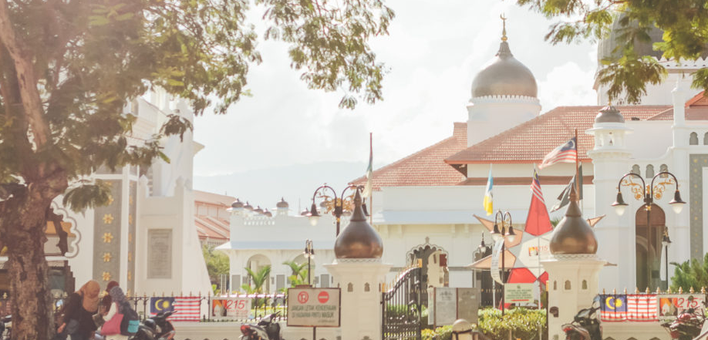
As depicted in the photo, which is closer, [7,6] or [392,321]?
[7,6]

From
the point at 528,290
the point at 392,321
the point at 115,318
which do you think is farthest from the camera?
the point at 528,290

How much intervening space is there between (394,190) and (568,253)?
2367cm

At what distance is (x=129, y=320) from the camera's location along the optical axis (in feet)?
44.6

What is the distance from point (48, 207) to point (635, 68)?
8306 mm

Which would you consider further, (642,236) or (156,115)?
(642,236)

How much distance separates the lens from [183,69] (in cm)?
1471

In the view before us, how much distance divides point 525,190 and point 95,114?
25567 millimetres

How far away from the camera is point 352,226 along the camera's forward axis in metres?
15.5

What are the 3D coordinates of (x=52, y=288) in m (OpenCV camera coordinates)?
(-7.82, 3.08, 27.47)

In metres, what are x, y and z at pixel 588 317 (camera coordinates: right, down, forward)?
(3.40, 2.14, 15.63)

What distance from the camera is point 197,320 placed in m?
19.2

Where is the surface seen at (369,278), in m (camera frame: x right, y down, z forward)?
(0.23, 1.58, 15.55)

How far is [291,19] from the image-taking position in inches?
623

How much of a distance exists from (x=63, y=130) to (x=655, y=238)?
25.5m

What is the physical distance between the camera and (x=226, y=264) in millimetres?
71082

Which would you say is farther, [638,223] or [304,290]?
[638,223]

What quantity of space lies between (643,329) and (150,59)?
872 centimetres

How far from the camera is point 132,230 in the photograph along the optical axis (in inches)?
1086

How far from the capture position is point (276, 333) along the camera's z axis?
1695cm

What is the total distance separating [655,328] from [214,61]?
8.04 metres

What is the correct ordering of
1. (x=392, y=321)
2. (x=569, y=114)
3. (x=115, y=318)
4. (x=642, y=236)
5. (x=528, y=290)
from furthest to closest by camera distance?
(x=569, y=114)
(x=642, y=236)
(x=528, y=290)
(x=392, y=321)
(x=115, y=318)

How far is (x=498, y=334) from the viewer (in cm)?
1974
